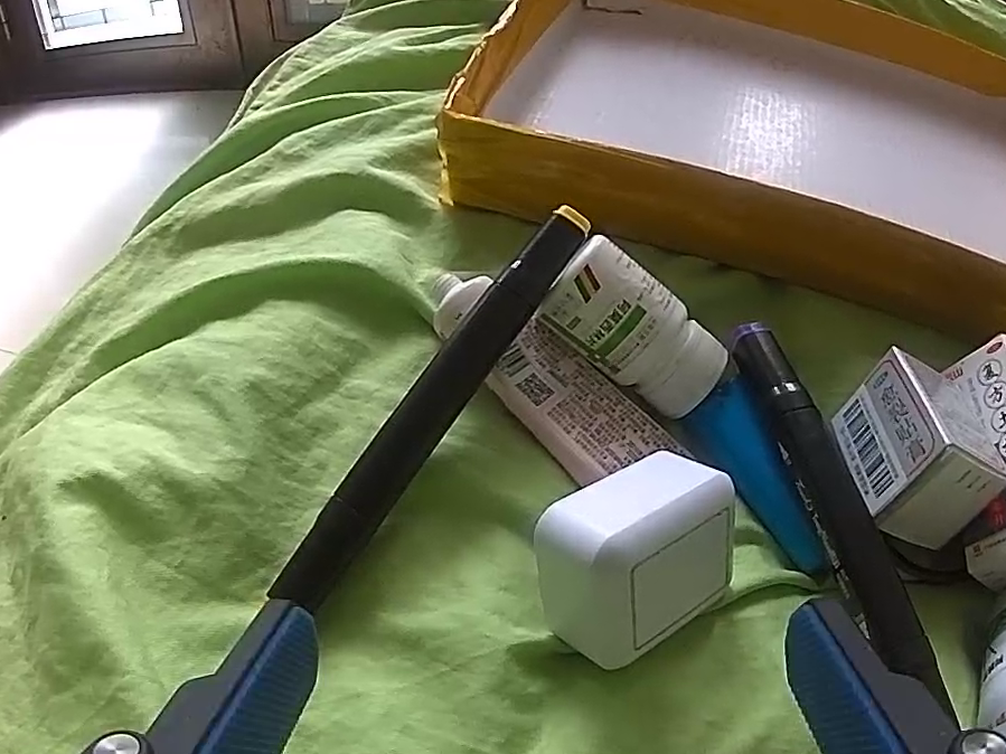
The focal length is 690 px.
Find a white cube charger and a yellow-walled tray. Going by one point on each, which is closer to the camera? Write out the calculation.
White cube charger: at (636, 566), depth ≈ 14.5 cm
Yellow-walled tray: at (764, 231), depth ≈ 22.6 cm
Depths: 14.5 < 22.6
Closer to the camera: white cube charger
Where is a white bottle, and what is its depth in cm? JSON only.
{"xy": [641, 326], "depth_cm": 20.0}
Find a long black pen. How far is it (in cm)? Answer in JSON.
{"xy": [429, 415], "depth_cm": 17.8}
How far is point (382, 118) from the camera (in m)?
0.276
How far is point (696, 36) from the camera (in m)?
0.352
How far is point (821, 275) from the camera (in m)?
0.235
